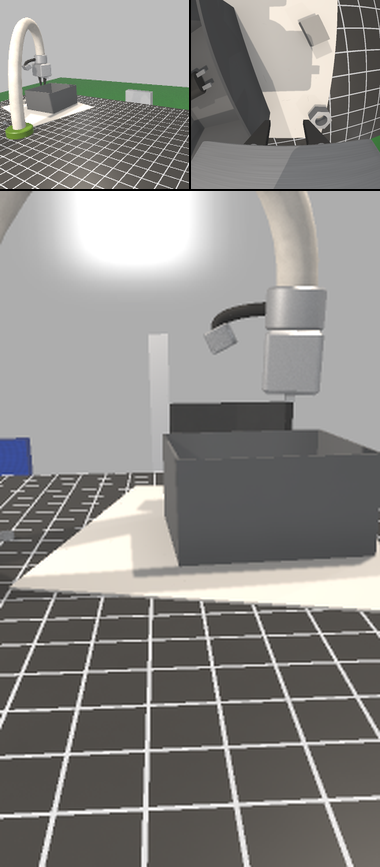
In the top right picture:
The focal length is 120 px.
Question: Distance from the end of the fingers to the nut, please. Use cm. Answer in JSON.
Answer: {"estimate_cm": 10.5}

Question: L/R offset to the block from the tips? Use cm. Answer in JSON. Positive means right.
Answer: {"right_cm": 3.4}

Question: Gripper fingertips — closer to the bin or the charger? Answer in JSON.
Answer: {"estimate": "charger"}

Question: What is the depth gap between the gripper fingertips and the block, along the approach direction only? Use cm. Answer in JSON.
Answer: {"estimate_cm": 6.5}

